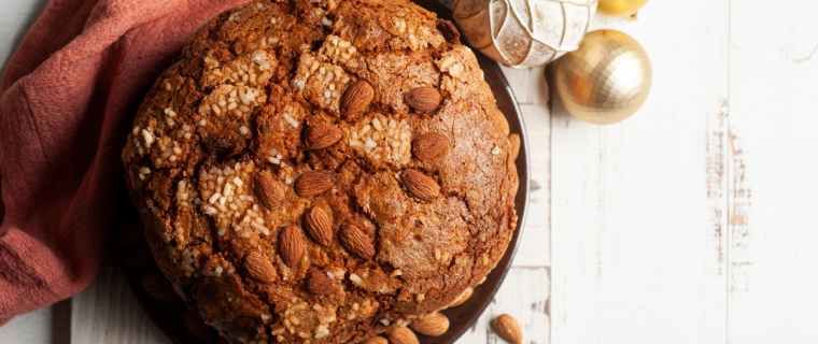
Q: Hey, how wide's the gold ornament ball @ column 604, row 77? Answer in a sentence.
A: To fit around the gold ornament ball @ column 604, row 77, the fingers should spread 6 cm.
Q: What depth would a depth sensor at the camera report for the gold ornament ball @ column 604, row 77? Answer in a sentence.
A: Seen from the camera, the gold ornament ball @ column 604, row 77 lies at a depth of 35 cm.
